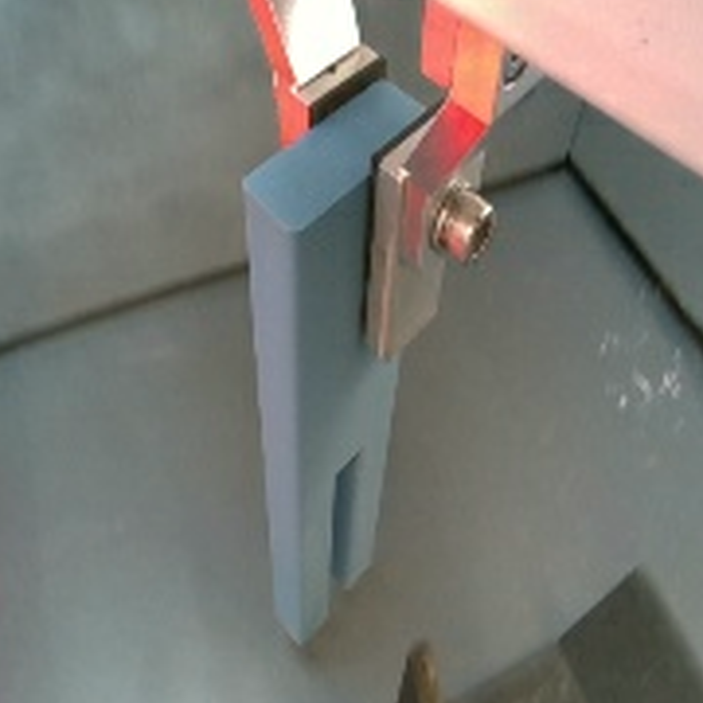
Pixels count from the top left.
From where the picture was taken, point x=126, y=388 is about 311 mm away.
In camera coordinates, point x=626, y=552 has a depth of 277 mm.
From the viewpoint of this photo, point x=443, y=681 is 244 mm away.
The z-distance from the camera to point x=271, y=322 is 138 mm.
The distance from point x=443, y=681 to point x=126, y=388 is 189 mm.
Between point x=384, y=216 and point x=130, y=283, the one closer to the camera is point x=384, y=216.
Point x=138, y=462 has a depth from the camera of 289 mm.
